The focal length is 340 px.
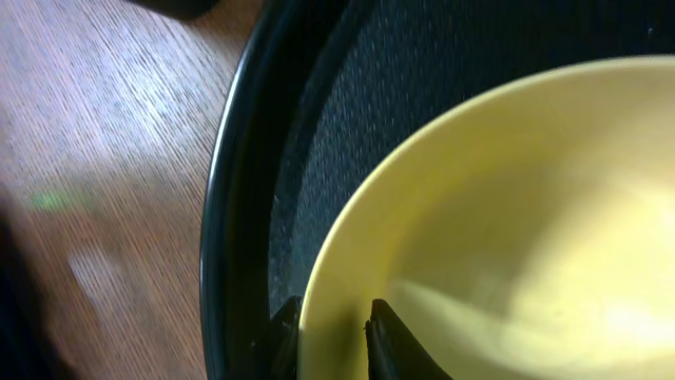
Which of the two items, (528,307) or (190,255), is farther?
(190,255)

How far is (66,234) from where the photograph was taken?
0.540 ft

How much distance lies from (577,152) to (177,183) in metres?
0.143

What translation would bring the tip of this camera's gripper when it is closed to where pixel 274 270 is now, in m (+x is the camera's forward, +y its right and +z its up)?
(0.031, -0.022, 0.005)

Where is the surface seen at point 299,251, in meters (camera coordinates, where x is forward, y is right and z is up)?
(0.125, -0.013, -0.023)

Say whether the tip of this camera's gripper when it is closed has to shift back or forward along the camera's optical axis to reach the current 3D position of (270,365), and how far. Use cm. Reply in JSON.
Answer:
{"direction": "back", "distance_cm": 3.5}

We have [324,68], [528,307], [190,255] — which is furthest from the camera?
[190,255]

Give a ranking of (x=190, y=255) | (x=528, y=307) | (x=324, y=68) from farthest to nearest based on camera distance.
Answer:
(x=190, y=255)
(x=324, y=68)
(x=528, y=307)

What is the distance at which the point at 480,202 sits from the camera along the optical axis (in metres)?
0.100

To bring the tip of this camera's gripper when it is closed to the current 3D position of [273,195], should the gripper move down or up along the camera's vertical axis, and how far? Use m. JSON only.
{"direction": "up", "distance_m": 0.032}

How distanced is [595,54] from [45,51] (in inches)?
9.19

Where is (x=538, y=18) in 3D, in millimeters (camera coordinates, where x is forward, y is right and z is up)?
(105, 63, 53)

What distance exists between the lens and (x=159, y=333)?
5.87 inches

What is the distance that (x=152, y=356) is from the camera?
5.92 inches

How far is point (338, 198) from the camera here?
0.401 ft

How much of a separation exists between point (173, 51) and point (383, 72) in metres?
0.094

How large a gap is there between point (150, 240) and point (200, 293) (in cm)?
5.2

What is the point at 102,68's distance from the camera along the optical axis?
15.9cm

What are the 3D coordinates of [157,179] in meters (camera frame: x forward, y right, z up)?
(0.150, -0.078, 0.004)

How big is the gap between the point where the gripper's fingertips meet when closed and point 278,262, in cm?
3.8

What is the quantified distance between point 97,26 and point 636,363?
24.2 centimetres

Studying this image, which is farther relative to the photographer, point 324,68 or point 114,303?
point 114,303

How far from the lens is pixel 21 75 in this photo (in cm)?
17.4

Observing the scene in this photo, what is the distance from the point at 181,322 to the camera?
14.6 centimetres

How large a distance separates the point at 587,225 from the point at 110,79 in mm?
195

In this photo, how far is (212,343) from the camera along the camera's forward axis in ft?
0.377
